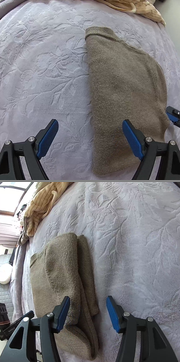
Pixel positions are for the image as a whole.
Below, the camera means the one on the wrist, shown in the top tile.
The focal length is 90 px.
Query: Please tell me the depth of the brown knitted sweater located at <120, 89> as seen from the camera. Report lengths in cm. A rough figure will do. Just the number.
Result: 14
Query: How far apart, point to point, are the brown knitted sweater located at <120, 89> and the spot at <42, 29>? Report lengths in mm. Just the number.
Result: 225
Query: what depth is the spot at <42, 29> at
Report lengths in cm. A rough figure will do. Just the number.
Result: 17
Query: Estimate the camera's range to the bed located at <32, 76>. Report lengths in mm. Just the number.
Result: 146
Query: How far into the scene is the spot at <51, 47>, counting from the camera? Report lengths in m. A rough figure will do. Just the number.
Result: 0.17
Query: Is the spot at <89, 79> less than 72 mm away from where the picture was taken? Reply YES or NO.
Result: NO
